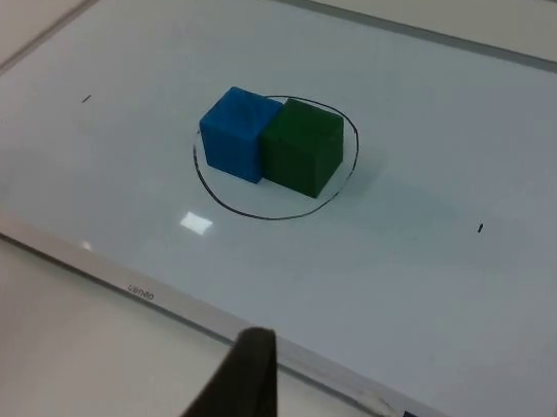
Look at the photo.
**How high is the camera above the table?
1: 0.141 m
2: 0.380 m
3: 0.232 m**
2: 0.380 m

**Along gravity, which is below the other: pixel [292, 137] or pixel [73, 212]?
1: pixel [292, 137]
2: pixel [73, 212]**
2: pixel [73, 212]

